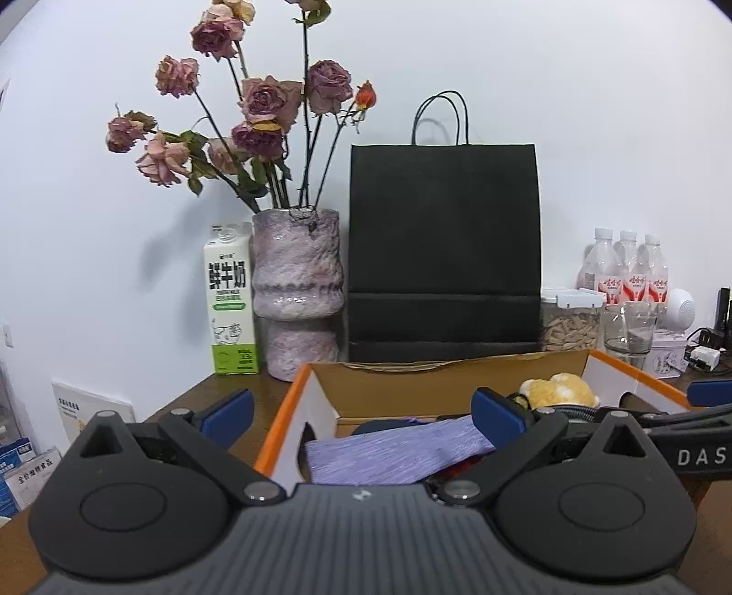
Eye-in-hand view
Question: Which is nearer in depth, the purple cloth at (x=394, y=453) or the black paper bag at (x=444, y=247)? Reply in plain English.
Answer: Out of the purple cloth at (x=394, y=453) and the black paper bag at (x=444, y=247), closest to the camera is the purple cloth.

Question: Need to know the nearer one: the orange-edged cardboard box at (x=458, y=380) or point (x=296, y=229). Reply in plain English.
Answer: When the orange-edged cardboard box at (x=458, y=380) and point (x=296, y=229) are compared by distance to the camera, the closer is the orange-edged cardboard box at (x=458, y=380).

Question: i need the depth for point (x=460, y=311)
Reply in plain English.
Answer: The picture puts point (x=460, y=311) at a depth of 43.7 cm.

